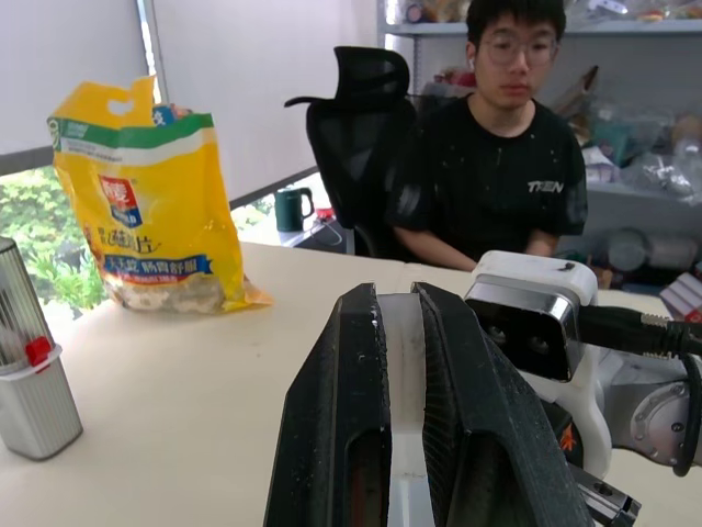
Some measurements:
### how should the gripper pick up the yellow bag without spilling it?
Grip it gently near the top and keep it upright, since it may be open.

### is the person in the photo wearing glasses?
yes, he is

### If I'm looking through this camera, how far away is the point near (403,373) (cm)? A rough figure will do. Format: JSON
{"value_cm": 9}

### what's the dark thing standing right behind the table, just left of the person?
It's a black office chair with a headrest.

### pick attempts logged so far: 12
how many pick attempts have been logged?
12 pick attempts have been logged so far.

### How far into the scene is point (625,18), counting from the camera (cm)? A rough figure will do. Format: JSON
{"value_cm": 118}

